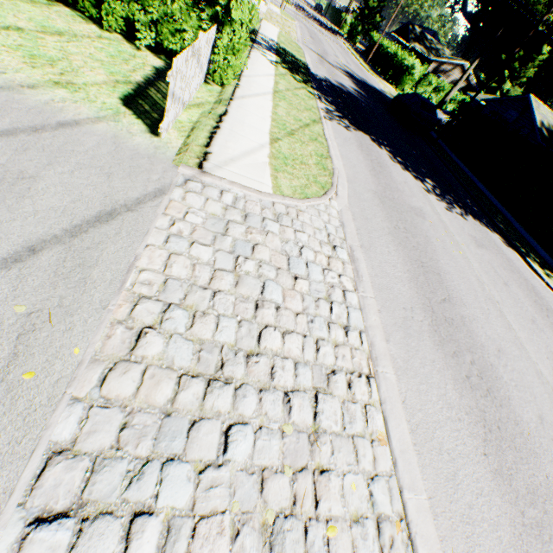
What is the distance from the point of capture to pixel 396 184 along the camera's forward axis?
953 centimetres

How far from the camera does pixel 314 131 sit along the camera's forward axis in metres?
8.81

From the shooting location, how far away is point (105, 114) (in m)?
4.71

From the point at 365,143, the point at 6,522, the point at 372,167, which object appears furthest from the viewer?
the point at 365,143

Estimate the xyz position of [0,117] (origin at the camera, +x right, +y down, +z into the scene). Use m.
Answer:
(-3.65, -2.10, 3.65)

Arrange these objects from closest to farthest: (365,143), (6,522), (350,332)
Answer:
(6,522) → (350,332) → (365,143)

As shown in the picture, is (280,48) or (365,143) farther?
(280,48)

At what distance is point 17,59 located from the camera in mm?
4590

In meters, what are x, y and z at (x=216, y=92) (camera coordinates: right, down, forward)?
(-1.63, -4.98, 7.50)

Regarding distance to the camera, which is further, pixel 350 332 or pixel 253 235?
pixel 253 235

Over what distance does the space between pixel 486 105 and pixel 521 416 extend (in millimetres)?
39472

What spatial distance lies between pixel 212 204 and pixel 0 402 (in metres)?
3.33

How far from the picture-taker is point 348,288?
4.62m

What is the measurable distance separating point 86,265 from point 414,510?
13.9 feet

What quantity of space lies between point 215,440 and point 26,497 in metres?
1.25

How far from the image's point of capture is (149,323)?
282 centimetres

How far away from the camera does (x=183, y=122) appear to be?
572cm

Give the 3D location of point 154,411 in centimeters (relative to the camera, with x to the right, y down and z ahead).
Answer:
(-104, 115, 236)

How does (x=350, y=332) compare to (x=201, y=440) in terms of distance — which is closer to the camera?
(x=201, y=440)

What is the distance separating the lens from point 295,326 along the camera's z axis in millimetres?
3584

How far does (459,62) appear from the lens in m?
46.3

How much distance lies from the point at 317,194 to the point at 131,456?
5.51 metres

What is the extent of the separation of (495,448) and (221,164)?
6.22 m
